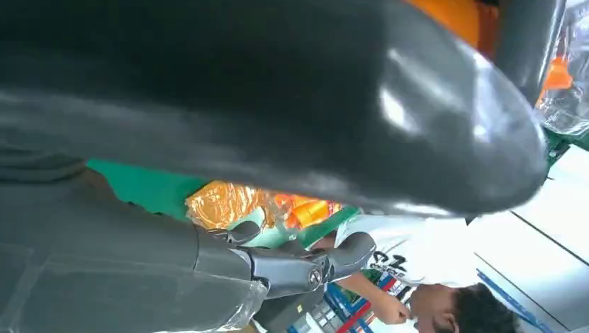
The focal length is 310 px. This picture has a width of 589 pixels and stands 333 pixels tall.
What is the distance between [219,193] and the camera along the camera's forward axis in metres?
0.44

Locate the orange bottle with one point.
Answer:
[455, 13]

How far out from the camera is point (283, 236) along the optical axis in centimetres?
71.2

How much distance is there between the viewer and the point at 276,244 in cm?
72.3

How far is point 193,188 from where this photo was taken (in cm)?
41.4

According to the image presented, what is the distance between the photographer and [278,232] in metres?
0.68

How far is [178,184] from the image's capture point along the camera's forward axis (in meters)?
0.39
